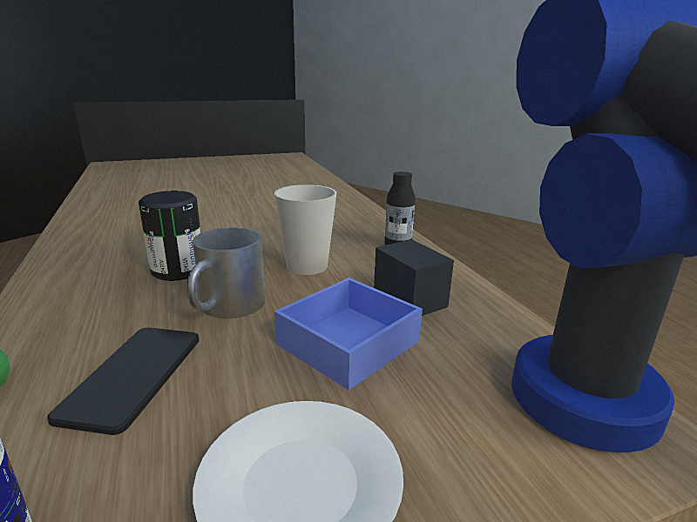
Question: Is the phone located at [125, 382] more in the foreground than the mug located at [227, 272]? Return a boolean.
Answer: true

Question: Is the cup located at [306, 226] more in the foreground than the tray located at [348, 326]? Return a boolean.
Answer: false

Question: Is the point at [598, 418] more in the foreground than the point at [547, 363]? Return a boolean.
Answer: true

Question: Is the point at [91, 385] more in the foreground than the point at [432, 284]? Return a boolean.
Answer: true

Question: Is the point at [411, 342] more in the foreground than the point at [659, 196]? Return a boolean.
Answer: false

